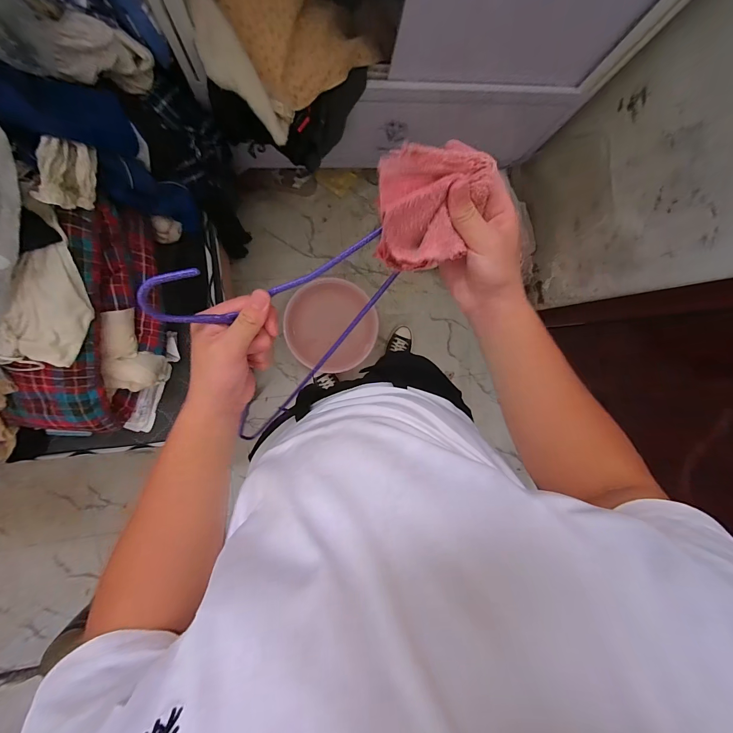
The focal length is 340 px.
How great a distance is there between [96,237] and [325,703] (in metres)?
0.867

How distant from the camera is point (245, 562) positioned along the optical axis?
246 mm

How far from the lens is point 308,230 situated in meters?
1.376

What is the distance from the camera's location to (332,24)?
2.654 ft

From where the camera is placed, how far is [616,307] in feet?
4.148

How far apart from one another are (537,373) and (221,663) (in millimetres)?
342

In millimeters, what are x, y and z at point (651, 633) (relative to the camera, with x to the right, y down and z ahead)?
(138, 130, 163)

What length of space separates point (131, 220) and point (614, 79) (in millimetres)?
1297

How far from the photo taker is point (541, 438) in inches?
13.96

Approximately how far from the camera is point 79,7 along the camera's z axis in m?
0.585

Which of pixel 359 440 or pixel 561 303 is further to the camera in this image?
pixel 561 303

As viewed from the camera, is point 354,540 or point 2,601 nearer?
point 354,540

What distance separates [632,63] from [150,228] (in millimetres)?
1294

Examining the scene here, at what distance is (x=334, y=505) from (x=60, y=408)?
0.839 metres

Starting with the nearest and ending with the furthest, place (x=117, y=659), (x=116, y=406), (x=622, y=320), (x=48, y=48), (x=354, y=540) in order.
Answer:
(x=354, y=540) < (x=117, y=659) < (x=48, y=48) < (x=116, y=406) < (x=622, y=320)

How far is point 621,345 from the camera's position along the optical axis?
129.7 cm

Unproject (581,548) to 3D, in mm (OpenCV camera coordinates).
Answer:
(128, 108, 199)

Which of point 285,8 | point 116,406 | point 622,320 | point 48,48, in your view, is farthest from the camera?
point 622,320

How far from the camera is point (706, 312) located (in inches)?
36.16

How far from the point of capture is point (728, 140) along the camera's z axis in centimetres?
70.4

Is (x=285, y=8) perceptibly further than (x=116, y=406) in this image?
No

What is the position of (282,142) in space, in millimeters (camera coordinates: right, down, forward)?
(-193, -511, 765)

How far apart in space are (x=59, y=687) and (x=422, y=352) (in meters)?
1.302
